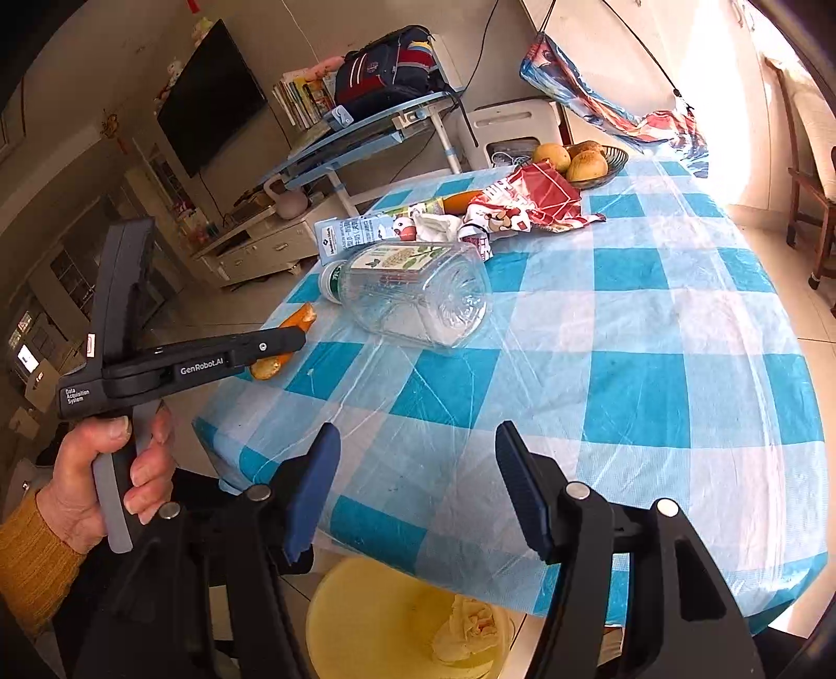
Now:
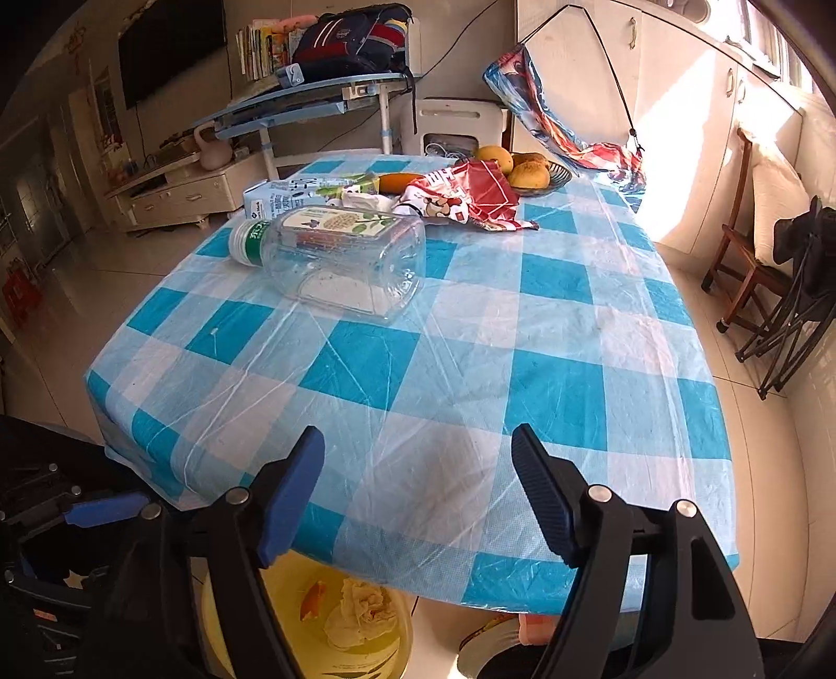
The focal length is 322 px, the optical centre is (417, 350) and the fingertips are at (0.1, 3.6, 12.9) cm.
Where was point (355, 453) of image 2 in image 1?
[439, 471]
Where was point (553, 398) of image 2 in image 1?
[633, 397]
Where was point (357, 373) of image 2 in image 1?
[442, 395]
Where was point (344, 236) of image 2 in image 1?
[394, 274]
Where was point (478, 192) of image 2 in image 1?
[539, 196]
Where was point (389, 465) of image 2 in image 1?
[471, 480]
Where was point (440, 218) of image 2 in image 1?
[505, 231]
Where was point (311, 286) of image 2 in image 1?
[391, 320]
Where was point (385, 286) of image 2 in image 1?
[445, 317]
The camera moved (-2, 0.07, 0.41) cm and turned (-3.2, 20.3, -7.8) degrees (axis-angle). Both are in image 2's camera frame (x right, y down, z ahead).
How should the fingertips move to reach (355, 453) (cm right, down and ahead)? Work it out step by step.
In image 1: (439, 471)
Lens distortion: too large to triangulate
Depth by eye ~ 13.9 cm
Right of the camera ~ -2.9 cm
Down from the camera ~ 4.7 cm
Offset = (right, down, depth) - fingertips = (-2.9, 4.7, 13.9) - (0.1, 3.6, 12.9) = (-3.0, 1.1, 1.0) cm
Between the fingers? maybe
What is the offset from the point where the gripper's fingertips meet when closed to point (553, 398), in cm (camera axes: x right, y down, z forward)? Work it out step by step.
In image 1: (633, 397)
Lens distortion: too large to triangulate
Depth by eye ~ 15.3 cm
Right of the camera ~ 6.9 cm
Down from the camera ~ 2.5 cm
Offset = (right, down, depth) - fingertips = (6.9, 2.5, 15.3) - (0.1, 3.6, 12.9) = (6.8, -1.1, 2.4) cm
Between the fingers? no
